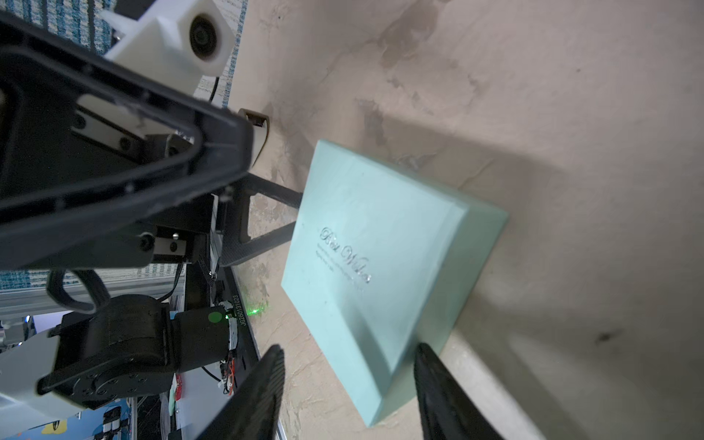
Query: The mint-green jewelry box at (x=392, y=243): lateral and vertical shift needed to align the TCP? No need to be exact. Tell me briefly.
Result: 2 centimetres right and 3 centimetres up.
